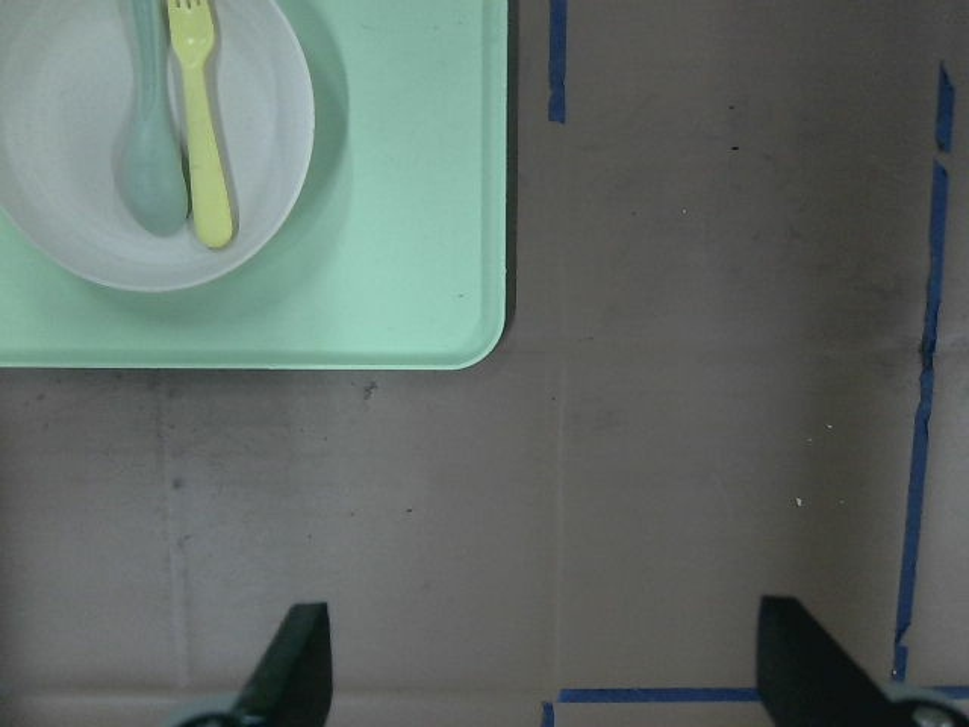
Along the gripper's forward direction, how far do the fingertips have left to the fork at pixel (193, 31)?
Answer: 10 inches or so.
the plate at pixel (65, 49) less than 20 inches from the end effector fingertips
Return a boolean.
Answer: True
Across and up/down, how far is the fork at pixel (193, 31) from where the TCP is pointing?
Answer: It needs 7 inches left and 9 inches up.
